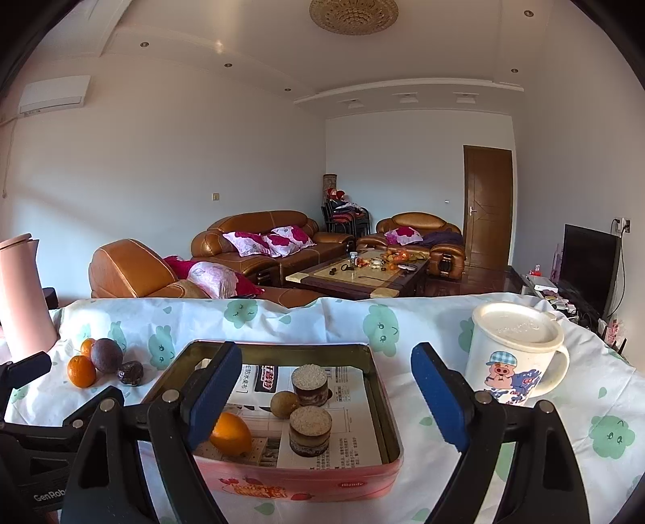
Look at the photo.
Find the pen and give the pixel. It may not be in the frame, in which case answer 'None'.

None

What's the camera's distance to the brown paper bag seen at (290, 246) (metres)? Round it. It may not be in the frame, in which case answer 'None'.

None

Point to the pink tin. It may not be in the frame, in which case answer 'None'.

(298, 479)

